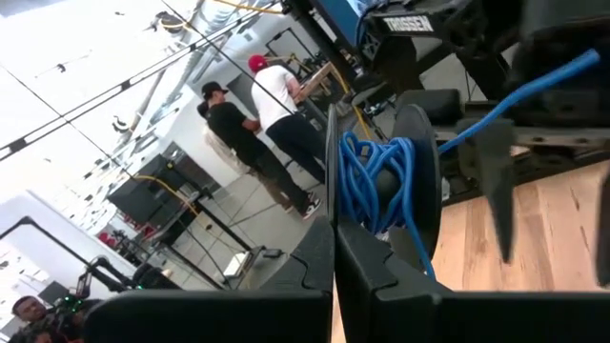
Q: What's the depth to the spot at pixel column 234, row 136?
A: 9.3 ft.
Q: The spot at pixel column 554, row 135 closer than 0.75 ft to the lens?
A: Yes.
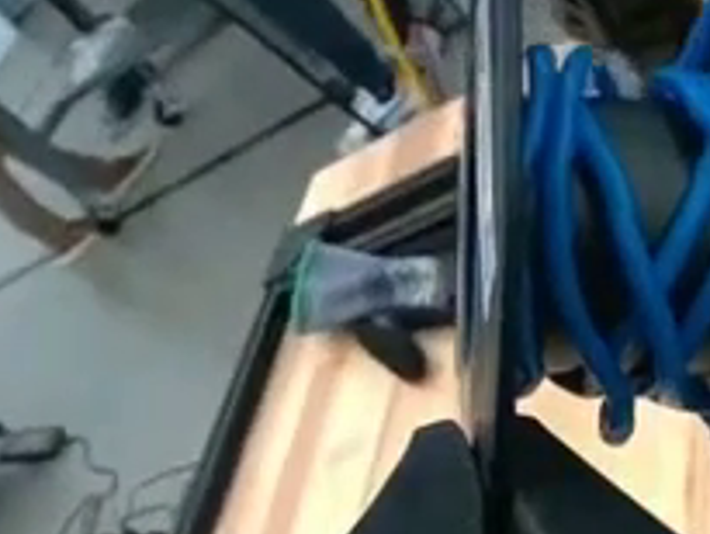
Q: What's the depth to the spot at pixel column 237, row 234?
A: 9.7 ft.
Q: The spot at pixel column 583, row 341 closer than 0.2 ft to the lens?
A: No.
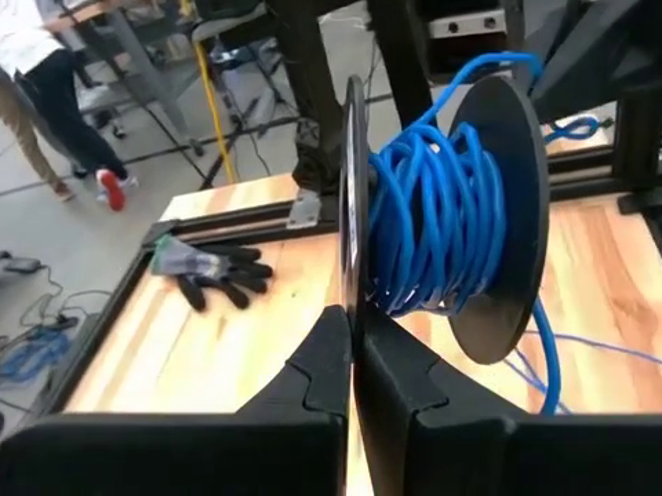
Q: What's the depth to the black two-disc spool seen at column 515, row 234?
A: 0.3 ft.
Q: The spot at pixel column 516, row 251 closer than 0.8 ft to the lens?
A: Yes.
